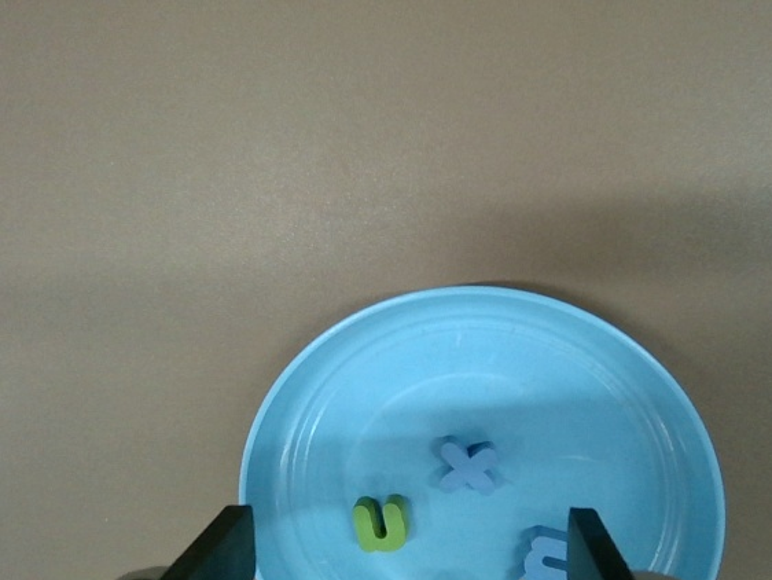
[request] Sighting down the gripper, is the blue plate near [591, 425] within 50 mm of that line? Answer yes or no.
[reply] No.
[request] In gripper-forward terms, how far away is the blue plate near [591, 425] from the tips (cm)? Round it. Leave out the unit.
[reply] 7
